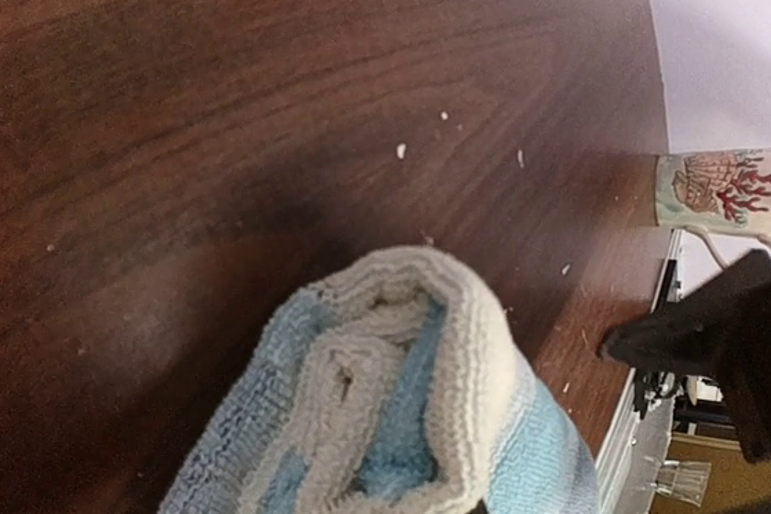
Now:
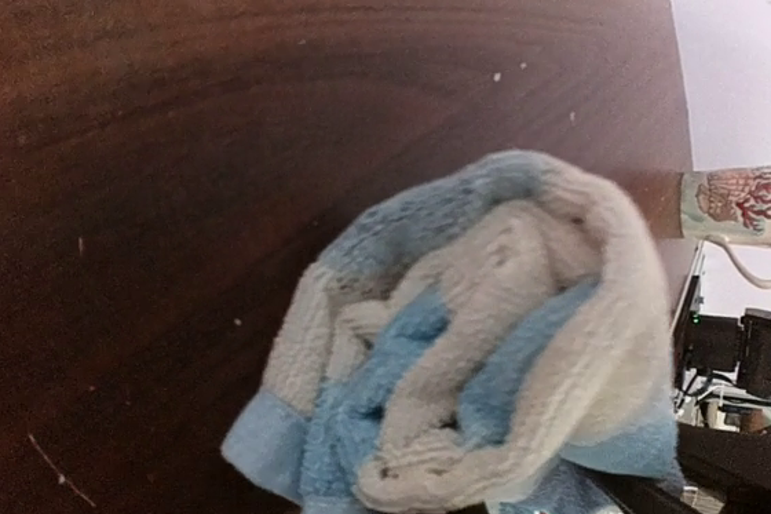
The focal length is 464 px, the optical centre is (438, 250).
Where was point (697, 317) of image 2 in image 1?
[673, 305]
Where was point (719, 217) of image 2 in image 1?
[698, 207]
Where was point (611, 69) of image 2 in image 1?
[574, 71]
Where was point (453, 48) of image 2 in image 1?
[325, 136]
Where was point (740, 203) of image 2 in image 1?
[721, 193]
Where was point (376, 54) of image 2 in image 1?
[189, 203]
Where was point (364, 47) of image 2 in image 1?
[166, 201]
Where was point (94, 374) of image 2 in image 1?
on the gripper
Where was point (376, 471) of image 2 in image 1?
out of view
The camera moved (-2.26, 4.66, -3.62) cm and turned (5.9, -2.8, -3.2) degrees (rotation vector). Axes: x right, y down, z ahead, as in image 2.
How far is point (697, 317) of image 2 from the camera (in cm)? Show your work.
Same point in image 1: (673, 305)
Lens distortion: too large to triangulate
Depth by eye ≈ 45.6 cm
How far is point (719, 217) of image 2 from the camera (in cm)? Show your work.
Same point in image 1: (698, 207)
Lens distortion: too large to triangulate
Depth by eye ≈ 41.1 cm
